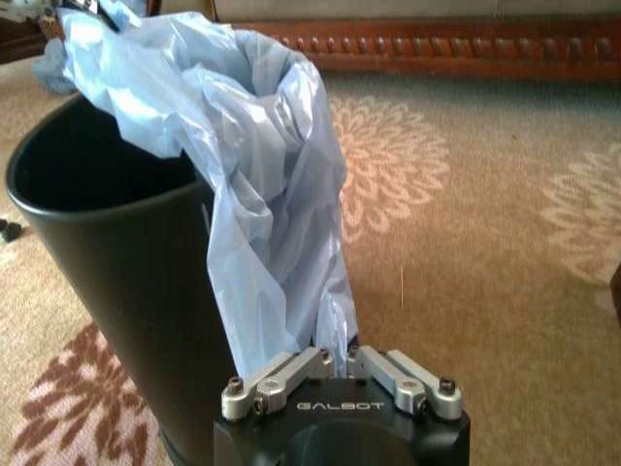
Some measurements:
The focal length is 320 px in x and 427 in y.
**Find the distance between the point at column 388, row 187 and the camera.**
59.1 centimeters

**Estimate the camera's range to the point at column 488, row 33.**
60.7 centimeters

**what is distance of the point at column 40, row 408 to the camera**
39.3 centimeters

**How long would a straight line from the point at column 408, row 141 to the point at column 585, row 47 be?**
32.0 centimeters

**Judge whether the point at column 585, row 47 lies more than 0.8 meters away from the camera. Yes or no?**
no

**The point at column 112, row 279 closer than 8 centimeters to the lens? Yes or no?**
no

